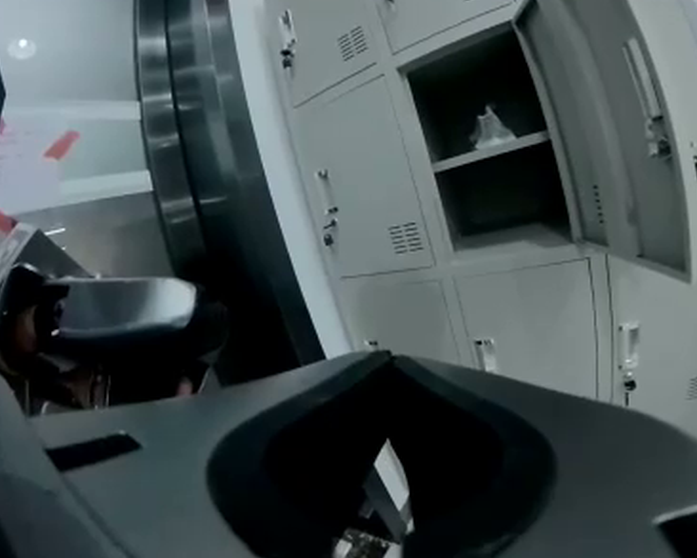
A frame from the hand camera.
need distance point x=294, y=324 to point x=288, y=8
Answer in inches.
31.9
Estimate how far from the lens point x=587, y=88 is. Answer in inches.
9.0
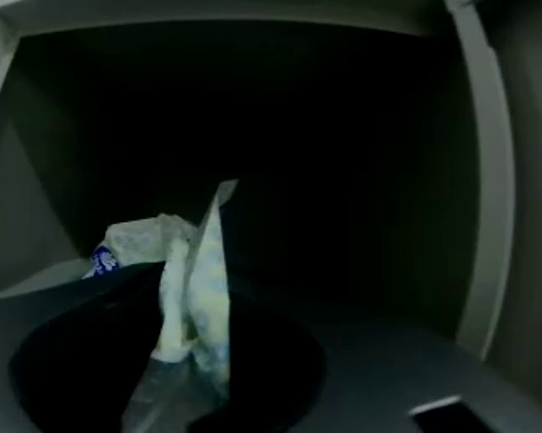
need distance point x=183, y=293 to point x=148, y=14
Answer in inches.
5.2
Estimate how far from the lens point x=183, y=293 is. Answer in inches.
4.2
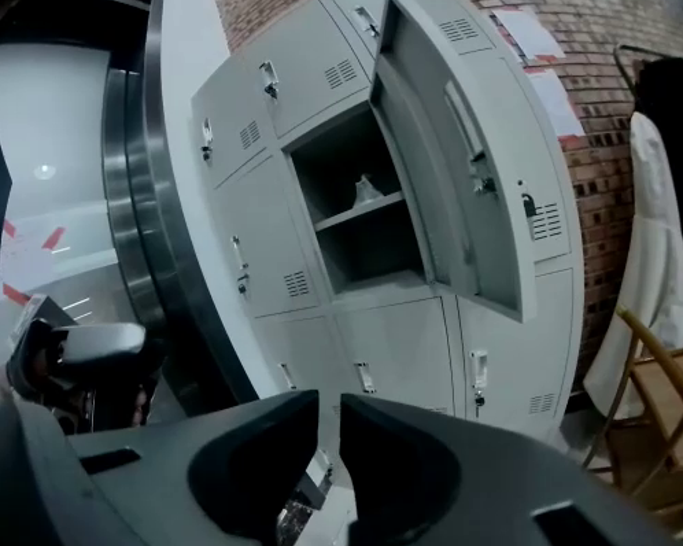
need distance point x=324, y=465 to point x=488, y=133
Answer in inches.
47.1
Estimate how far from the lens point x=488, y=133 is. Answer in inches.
6.0
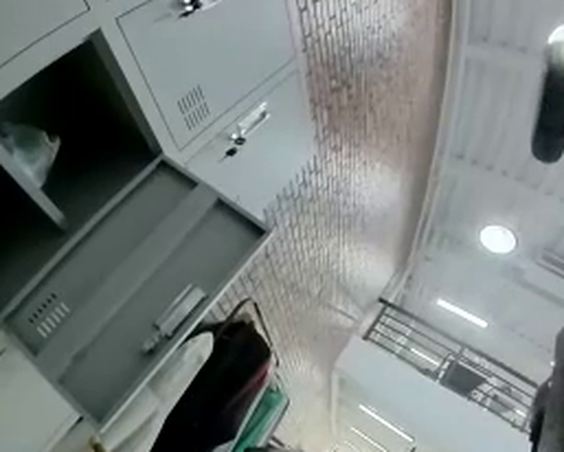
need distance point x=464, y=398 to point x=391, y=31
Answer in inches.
170.0
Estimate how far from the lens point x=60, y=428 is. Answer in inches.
21.6
